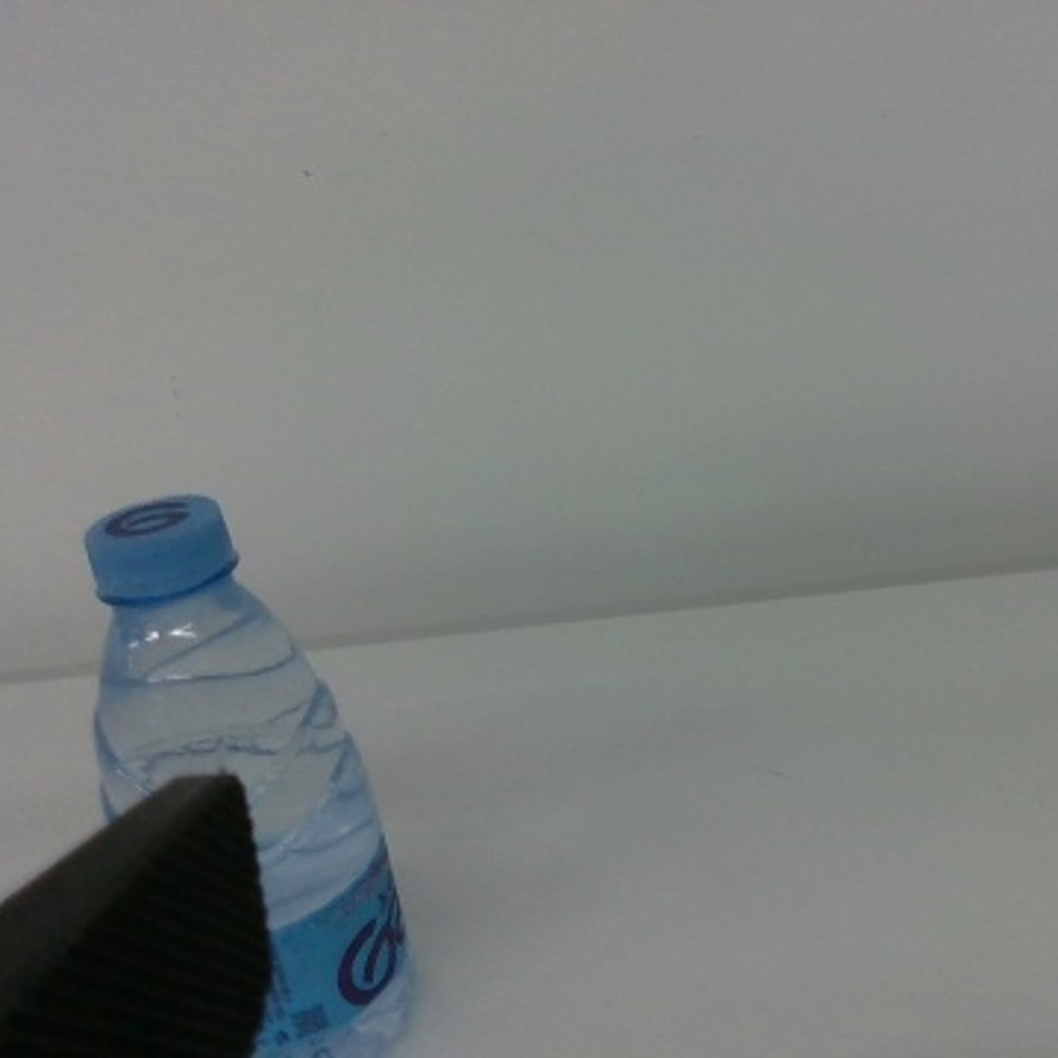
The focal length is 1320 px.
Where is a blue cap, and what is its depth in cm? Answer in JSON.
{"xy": [157, 545], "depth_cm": 32.7}
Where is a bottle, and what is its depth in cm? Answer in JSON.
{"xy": [216, 703], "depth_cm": 32.6}
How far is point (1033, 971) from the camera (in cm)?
38.1
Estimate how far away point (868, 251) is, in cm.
61.3
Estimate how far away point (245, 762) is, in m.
0.327
